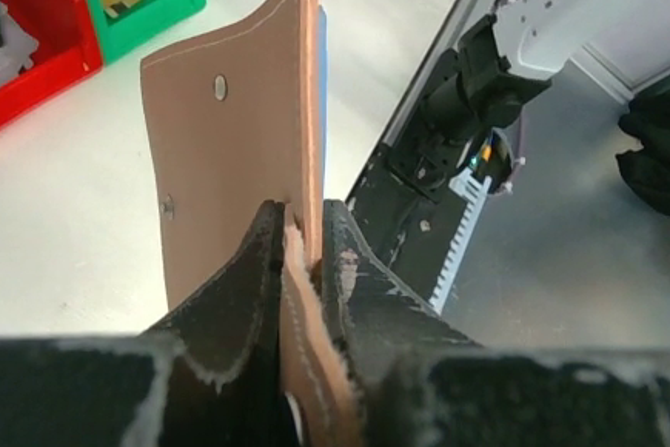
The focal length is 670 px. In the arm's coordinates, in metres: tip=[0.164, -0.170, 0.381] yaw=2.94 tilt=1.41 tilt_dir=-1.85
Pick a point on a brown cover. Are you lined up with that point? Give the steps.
Brown cover: pixel (233, 142)
Spot straight below the gripper: (70, 403)
Error right in the picture ≈ -0.013 m (as if seen from straight overhead; perspective puts the point's pixel right of the landing spot)
Error up in the picture ≈ 0.022 m
Picture right, in the arm's axes = (cos(yaw), sin(yaw)) = (cos(2.94), sin(2.94)) = (-0.980, 0.200)
Picture up, in the arm's axes = (-sin(yaw), cos(yaw)) = (-0.200, -0.980)
Move = error right × picture right + error up × picture up = -0.013 × (-0.980, 0.200) + 0.022 × (-0.200, -0.980) = (0.008, -0.024) m
Goal = tip + move = (0.164, -0.170) + (0.008, -0.024) = (0.172, -0.194) m
Length of the move = √(0.008² + (-0.024)²) = 0.025 m
Lined up (within 0.02 m)? 0.025 ≥ 0.02, so no
